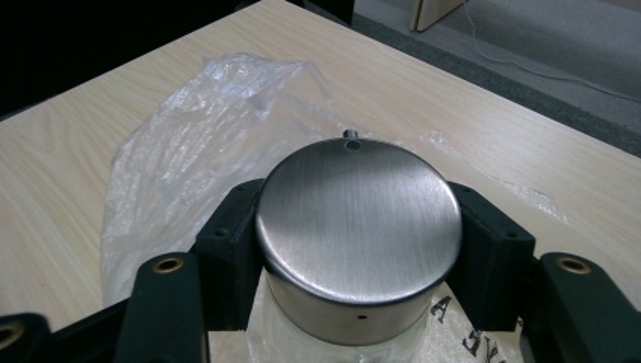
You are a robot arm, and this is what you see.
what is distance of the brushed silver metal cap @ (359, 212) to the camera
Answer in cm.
7.5 centimetres
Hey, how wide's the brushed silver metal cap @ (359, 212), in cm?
4.3 centimetres
